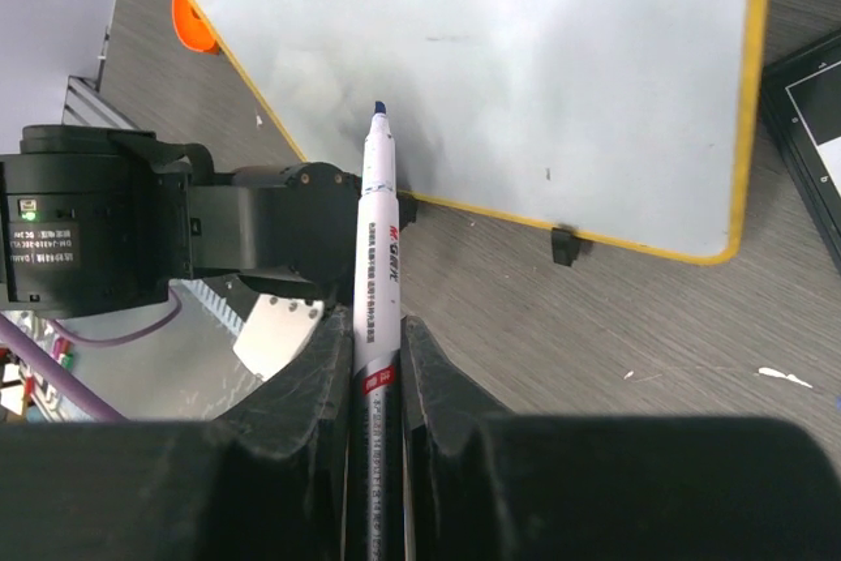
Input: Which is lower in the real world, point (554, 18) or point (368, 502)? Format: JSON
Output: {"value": "point (554, 18)"}
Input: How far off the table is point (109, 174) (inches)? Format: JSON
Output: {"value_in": 11.0}
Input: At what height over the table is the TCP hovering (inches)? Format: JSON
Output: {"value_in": 11.3}
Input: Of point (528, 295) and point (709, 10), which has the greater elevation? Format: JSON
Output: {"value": "point (709, 10)"}
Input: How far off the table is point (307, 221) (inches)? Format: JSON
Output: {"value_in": 8.7}
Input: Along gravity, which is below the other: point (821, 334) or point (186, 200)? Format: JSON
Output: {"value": "point (821, 334)"}
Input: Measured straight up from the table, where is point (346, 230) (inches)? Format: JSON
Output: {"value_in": 7.9}
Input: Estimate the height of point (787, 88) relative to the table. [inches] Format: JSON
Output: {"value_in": 0.8}
